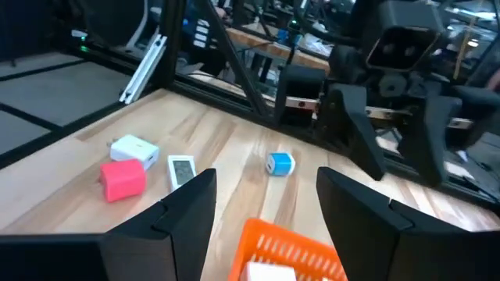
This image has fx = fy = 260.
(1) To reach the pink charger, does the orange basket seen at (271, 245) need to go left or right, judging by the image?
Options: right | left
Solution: left
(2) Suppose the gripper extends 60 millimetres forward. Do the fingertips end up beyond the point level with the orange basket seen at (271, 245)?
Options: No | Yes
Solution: No
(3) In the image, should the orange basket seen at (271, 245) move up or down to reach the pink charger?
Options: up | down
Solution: up
